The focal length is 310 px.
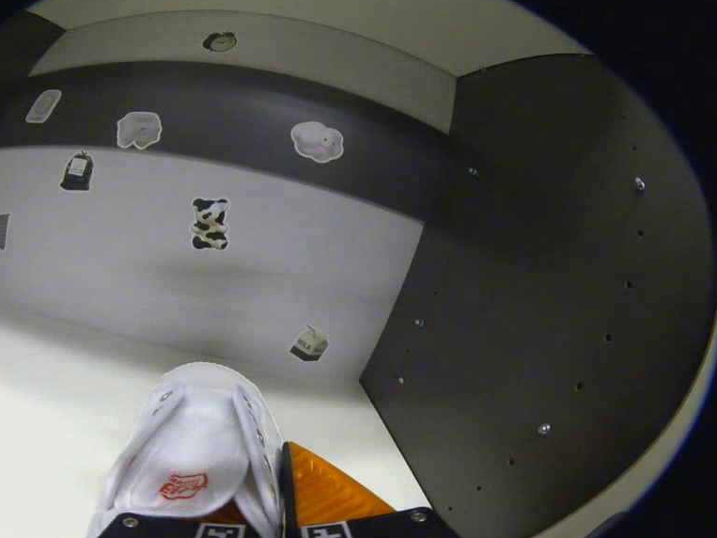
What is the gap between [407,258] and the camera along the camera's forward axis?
11.94 inches

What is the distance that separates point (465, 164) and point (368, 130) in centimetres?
9.5

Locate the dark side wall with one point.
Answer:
[541,314]

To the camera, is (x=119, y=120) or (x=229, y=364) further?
(x=229, y=364)

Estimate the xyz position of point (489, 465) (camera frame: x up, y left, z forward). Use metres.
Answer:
(-0.131, -0.097, 0.141)

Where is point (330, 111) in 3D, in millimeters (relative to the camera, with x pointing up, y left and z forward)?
(159, 13, 235)

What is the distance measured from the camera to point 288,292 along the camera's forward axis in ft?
0.885

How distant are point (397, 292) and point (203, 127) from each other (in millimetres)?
253

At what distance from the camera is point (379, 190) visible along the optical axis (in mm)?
272

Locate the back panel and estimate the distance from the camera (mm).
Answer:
(156, 276), 221 mm

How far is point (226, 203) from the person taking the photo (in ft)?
0.747

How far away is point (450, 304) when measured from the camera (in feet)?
0.791

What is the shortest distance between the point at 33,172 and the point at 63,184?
47mm

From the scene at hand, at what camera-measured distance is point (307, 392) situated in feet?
0.899

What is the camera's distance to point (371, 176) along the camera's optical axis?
266mm

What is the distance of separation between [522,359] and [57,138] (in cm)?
41.8

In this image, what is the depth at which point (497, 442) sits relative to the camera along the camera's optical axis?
14.7cm

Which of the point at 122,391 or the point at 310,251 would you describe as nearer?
the point at 122,391
